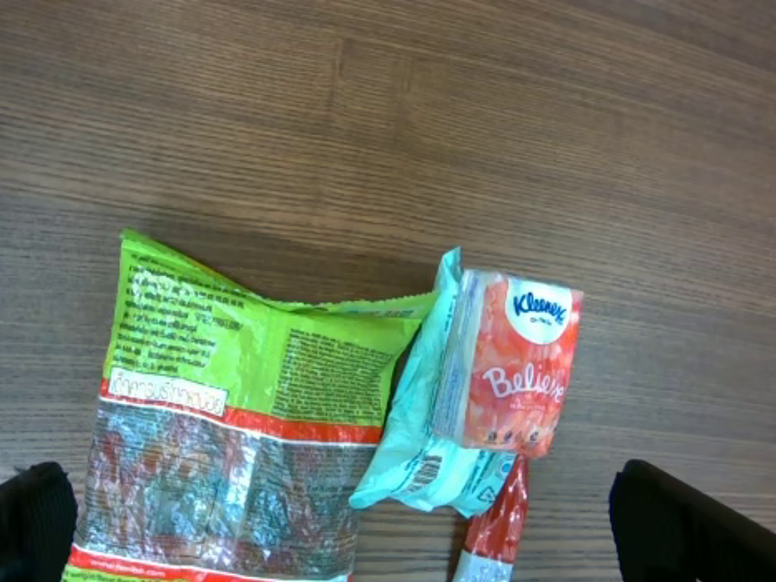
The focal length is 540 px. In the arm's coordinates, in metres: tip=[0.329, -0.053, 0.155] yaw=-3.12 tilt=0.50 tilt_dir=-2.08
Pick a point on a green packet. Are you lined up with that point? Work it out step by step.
Green packet: at (246, 381)
Spot straight below the gripper: (256, 368)
Offset right in the image: about -0.004 m
Offset up in the image: about -0.006 m
Image right, in the arm's axes = (cos(yaw), sin(yaw)) = (cos(-3.12), sin(-3.12)) = (-1.000, -0.022)
Image up, in the arm's axes = (-sin(yaw), cos(yaw)) = (0.022, -1.000)
Move = offset right * image right + offset up * image up = -0.004 * (-1.000, -0.022) + (-0.006) * (0.022, -1.000) = (0.004, 0.006) m
New position = tip + move = (0.329, -0.053) + (0.004, 0.006) = (0.333, -0.047) m
Distance to move = sqrt(0.004^2 + 0.006^2) = 0.007 m
Lined up (within 0.02 m)? 0.007 < 0.02, so yes
